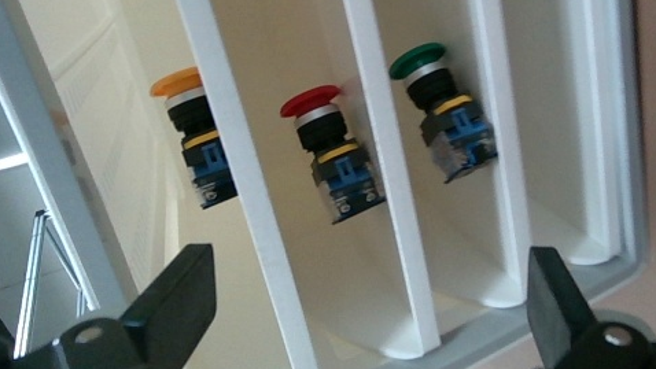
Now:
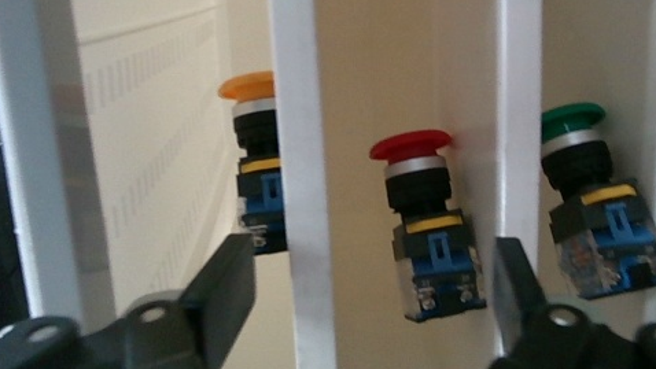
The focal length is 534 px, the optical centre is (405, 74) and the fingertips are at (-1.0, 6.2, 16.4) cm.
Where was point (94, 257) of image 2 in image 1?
[105, 228]
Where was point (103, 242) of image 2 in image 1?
[106, 214]
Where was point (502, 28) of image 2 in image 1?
[348, 13]
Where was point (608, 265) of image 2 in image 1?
[458, 151]
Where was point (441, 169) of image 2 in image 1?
[335, 113]
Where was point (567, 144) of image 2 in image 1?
[421, 75]
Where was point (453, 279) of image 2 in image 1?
[359, 187]
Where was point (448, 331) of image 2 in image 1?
[362, 222]
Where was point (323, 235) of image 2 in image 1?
[260, 178]
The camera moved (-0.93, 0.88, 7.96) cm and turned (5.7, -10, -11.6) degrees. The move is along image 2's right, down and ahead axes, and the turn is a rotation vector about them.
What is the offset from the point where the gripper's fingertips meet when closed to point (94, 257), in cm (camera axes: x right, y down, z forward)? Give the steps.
Match in image 1: (105, 228)
Lens distortion: small
Corrected for the turn = (105, 228) rotated by (-5.7, 10, 11.6) degrees = (183, 220)
Parallax in x = 183 - 94 = 89 px
Pixels from centre = 183 - 405 = -222 px
Depth = (focal length * move right - pixels from centre * move ahead) / parallax = (534 * (-0.93) - (-222) * 7.96) / 89 = (-496.62 - (-1767.12)) / 89 = 1270.5 / 89 = 14.3 cm
Right of the camera = (x - centre x) * depth / focal length = (94 - 405) * 14.3 / 534 = -8.3 cm
Down from the camera = (y - centre y) * depth / focal length = (257 - 74) * 14.3 / 534 = 4.9 cm
From the fingertips = (right, down, depth) - fingertips = (-8.3, 4.9, 14.3) - (-1.0, 6.2, 16.4) = (-7.3, -1.3, -2.1) cm
Between the fingers? no
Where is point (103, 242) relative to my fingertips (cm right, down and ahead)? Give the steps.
Match in image 1: (106, 214)
Lens distortion: small
Corrected for the turn = (106, 214) rotated by (-5.7, 10, 11.6) degrees = (187, 207)
Parallax in x = 187 - 103 = 84 px
Pixels from centre = 187 - 405 = -218 px
Depth = (focal length * move right - pixels from centre * move ahead) / parallax = (534 * (-0.93) - (-218) * 7.96) / 84 = (-496.62 - (-1735.28)) / 84 = 1238.66 / 84 = 14.7 cm
Right of the camera = (x - centre x) * depth / focal length = (103 - 405) * 14.7 / 534 = -8.3 cm
Down from the camera = (y - centre y) * depth / focal length = (242 - 74) * 14.7 / 534 = 4.6 cm
From the fingertips = (right, down, depth) - fingertips = (-8.3, 4.6, 14.7) - (-1.0, 6.2, 16.4) = (-7.3, -1.6, -1.7) cm
Between the fingers? no
